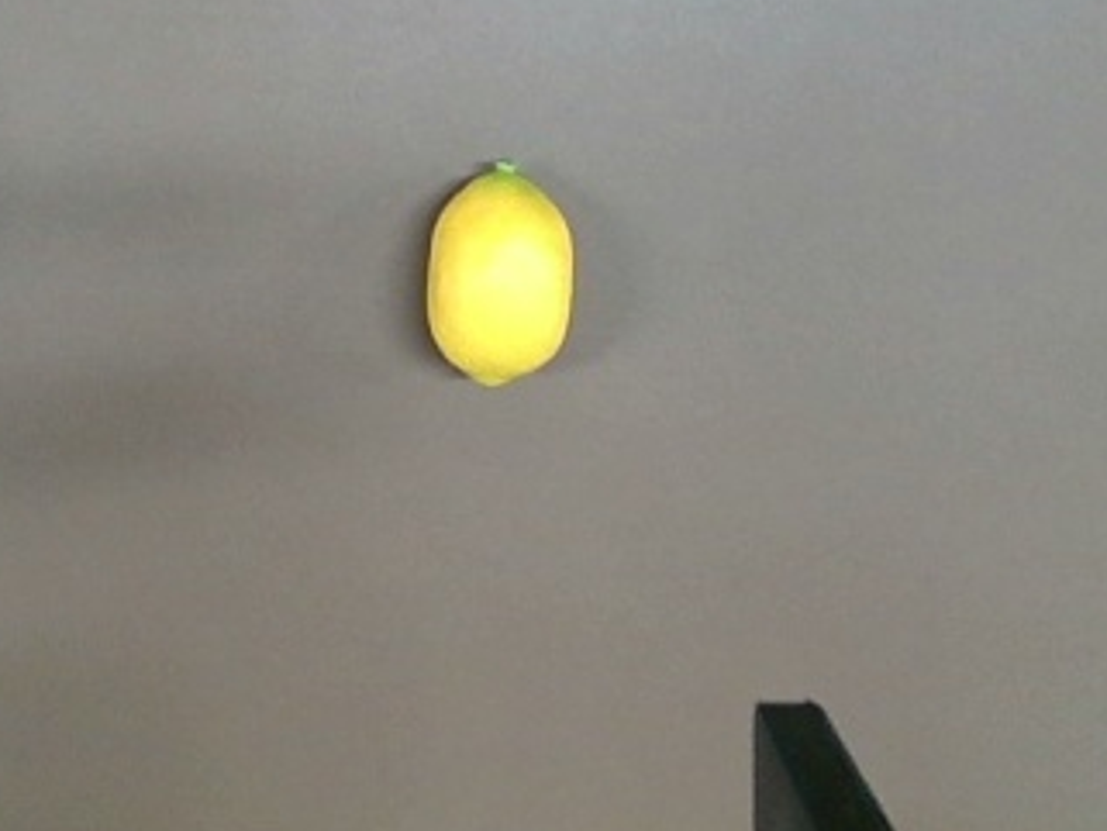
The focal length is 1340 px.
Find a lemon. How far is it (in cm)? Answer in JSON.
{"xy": [501, 253], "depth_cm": 54.0}
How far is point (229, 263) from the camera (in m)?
0.589
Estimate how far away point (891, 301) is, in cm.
60.4
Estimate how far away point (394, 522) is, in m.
0.613
